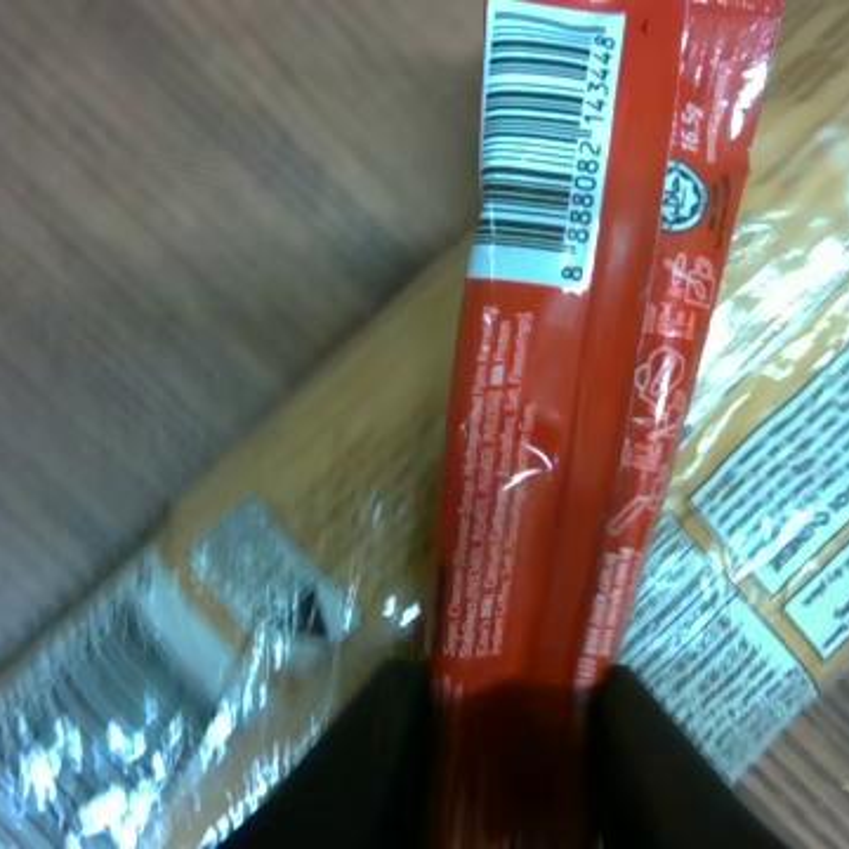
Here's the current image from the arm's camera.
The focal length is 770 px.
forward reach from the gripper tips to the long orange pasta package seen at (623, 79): 0.5 inches
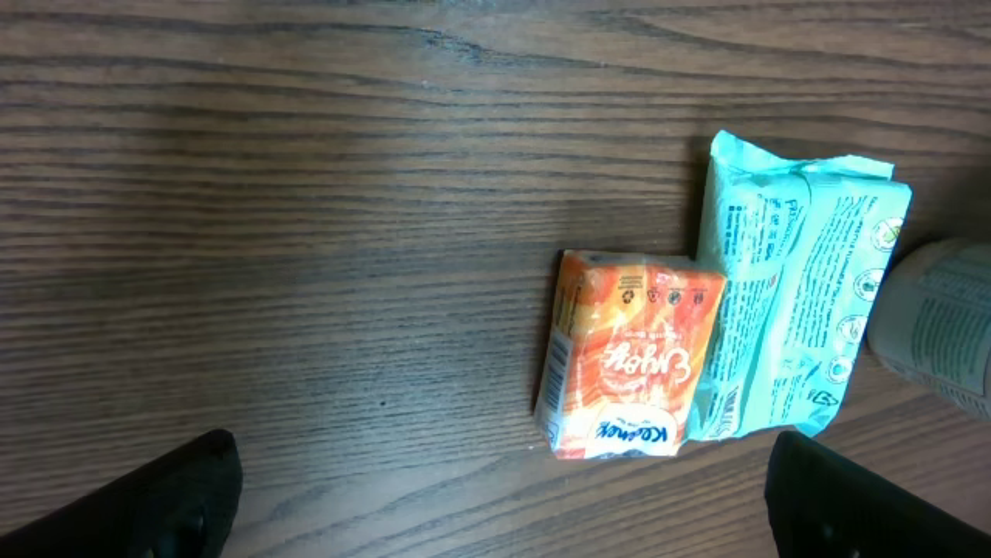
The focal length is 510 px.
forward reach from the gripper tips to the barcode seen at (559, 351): 3.1 inches
